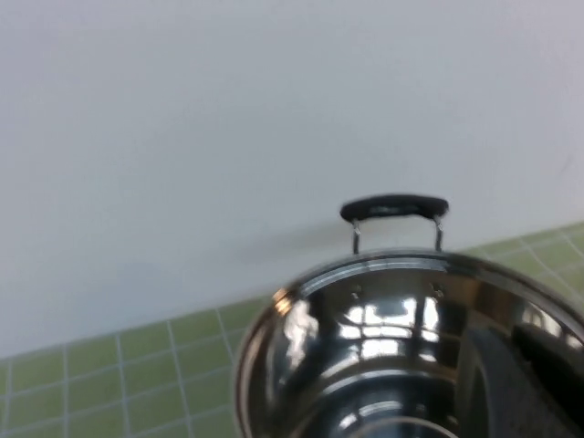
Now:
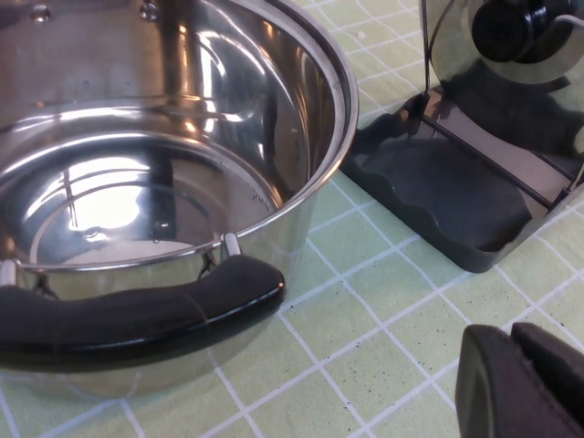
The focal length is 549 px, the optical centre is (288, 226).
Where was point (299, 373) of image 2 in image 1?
out of view
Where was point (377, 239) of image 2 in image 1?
out of view
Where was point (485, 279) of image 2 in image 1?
out of view
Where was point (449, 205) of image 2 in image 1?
out of view
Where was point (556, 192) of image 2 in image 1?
out of view
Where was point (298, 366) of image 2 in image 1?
out of view
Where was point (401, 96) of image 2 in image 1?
out of view
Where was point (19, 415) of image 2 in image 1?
out of view
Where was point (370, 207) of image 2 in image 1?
out of view
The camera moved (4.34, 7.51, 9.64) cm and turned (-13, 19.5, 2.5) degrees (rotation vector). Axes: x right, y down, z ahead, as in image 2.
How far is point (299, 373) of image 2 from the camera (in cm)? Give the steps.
In image 1: out of view, so can't triangulate
Depth: about 30.0 cm
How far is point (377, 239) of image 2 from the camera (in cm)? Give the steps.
In image 1: out of view, so can't triangulate
Depth: about 37.4 cm
